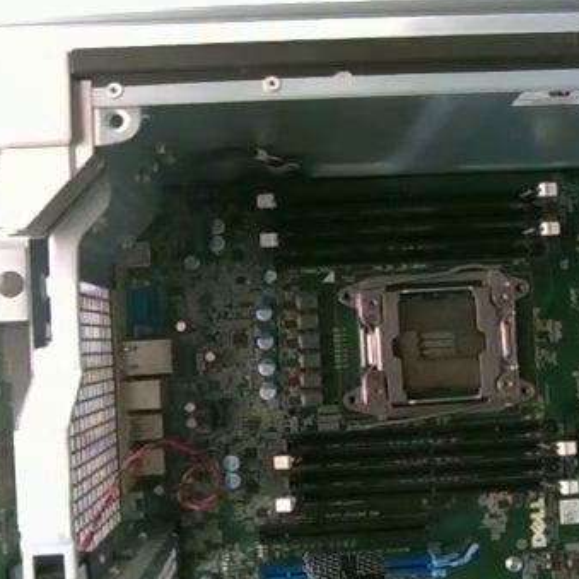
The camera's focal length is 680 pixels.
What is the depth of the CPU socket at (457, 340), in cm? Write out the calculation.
Physical span ≈ 8.2 cm
Edges: (361, 346), (514, 337)
Span in the image = √((514 − 361)² + (346 − 337)²) = 153 px
Depth = focal length × physical span ÷ span in the image = 680 × 8.2 ÷ 153 = 36.4 cm
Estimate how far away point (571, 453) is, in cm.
34.6
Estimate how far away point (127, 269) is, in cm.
34.6
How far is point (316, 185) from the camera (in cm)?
36.1
